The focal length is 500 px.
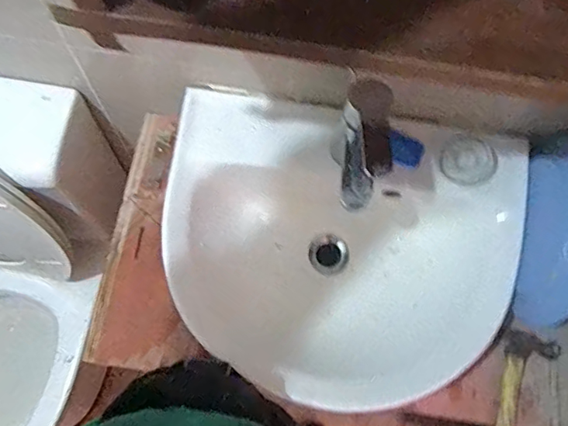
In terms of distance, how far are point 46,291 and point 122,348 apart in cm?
39.9

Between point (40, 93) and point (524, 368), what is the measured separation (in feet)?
2.66

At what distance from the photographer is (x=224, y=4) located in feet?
1.24

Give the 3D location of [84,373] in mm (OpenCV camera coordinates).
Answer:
(-380, 306, 953)

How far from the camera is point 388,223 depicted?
2.604ft

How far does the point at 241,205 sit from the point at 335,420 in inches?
32.90

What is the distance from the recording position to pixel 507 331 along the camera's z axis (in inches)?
27.73

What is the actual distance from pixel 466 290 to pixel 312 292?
22.3cm

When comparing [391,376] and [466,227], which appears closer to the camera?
[391,376]

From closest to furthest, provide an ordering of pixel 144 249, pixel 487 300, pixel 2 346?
pixel 487 300 < pixel 144 249 < pixel 2 346

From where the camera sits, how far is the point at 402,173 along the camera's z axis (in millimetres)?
692

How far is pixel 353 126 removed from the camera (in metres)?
0.59

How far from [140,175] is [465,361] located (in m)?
0.53

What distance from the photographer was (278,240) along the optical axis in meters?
0.79

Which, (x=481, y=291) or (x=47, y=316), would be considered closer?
(x=481, y=291)

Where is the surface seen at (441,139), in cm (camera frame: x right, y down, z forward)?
(21.9, -10.2, 68.9)

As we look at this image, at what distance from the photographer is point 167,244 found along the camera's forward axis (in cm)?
64.7

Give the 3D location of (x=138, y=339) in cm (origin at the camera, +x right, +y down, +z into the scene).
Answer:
(-19.9, 17.3, 68.4)

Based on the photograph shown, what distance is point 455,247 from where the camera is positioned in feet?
2.37

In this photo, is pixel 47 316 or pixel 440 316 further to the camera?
pixel 47 316

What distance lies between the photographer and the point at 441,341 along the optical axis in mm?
656

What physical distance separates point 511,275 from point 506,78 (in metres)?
0.37

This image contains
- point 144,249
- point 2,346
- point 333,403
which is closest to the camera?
point 333,403
